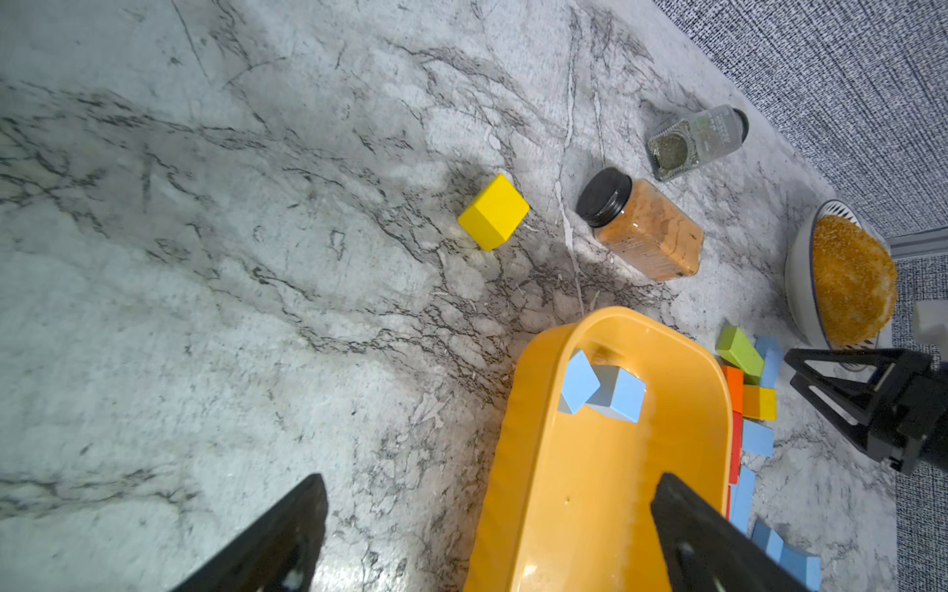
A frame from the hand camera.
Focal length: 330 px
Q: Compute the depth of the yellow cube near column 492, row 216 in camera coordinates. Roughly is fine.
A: Its depth is about 20 cm.
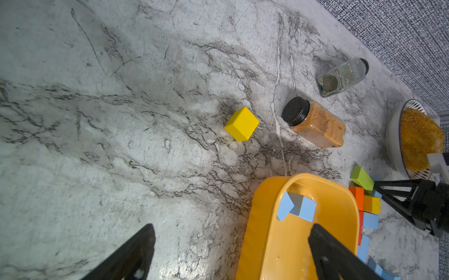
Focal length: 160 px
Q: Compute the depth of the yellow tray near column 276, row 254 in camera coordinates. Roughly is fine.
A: Its depth is about 24 cm.
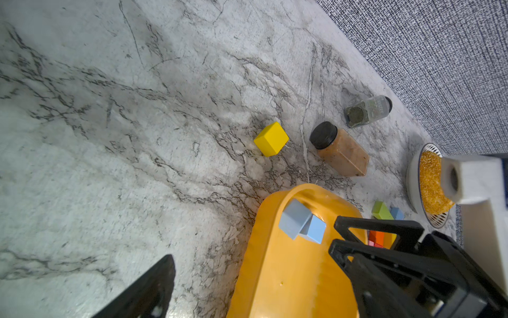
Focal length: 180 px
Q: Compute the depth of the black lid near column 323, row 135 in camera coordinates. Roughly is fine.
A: Its depth is about 27 cm.
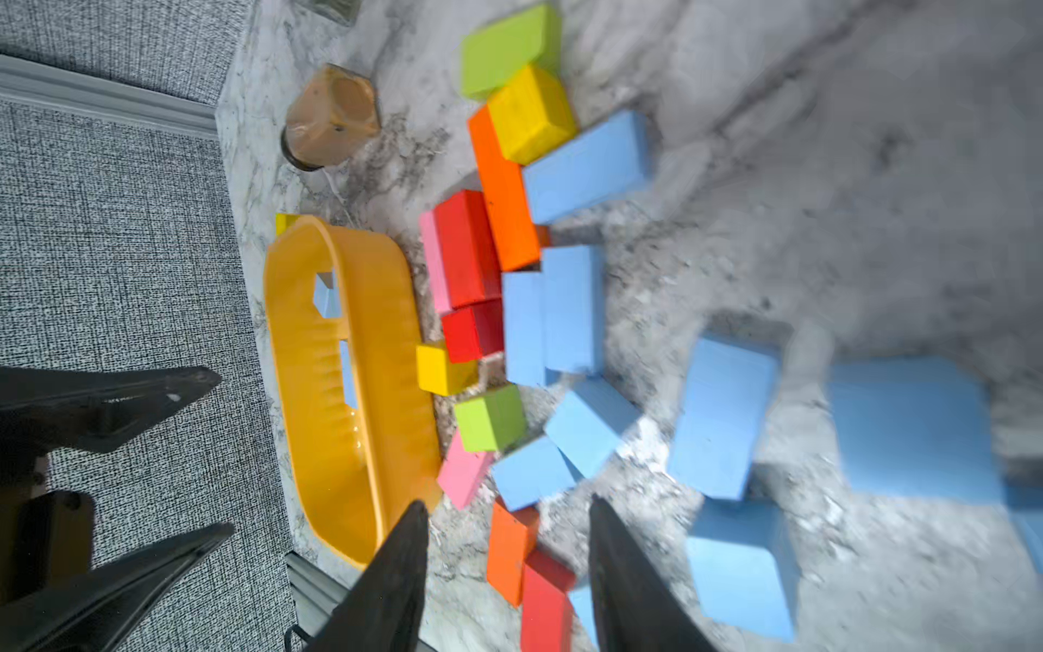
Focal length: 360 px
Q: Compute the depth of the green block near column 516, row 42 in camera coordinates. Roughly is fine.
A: Its depth is about 19 cm.
